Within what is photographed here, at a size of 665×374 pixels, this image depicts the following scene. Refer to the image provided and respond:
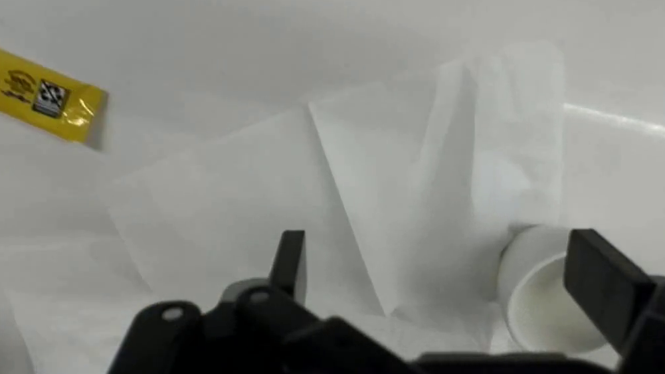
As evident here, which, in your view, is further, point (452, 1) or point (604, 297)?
point (452, 1)

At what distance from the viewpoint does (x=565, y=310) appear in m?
0.240

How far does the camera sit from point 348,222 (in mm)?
263

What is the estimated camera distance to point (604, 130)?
236 millimetres

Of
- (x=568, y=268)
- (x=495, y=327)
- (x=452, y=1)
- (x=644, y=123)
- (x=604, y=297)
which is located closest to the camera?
(x=604, y=297)

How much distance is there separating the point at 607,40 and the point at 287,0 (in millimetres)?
145

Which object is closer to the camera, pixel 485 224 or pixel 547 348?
pixel 547 348

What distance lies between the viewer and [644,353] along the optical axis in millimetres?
86

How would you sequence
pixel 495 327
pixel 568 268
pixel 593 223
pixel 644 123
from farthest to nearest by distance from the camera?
pixel 495 327 → pixel 593 223 → pixel 644 123 → pixel 568 268

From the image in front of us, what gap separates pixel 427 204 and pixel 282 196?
0.251 feet

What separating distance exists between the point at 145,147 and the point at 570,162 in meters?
0.214

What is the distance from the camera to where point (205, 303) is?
28.9 centimetres

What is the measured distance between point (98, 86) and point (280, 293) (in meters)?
0.167

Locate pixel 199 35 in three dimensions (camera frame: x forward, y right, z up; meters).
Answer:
(0.221, -0.060, 0.068)

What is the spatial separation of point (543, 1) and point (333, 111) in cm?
10.5

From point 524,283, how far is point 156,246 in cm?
19.2

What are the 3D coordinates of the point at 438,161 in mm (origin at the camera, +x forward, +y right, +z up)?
(244, 53, 13)

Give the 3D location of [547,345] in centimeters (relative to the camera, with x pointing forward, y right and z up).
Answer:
(23.1, 10.3, -7.6)

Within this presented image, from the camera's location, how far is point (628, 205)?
0.254m

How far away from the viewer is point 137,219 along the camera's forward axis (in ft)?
0.869

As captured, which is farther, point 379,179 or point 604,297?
point 379,179

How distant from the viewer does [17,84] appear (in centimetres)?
23.2

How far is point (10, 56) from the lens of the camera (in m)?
0.226
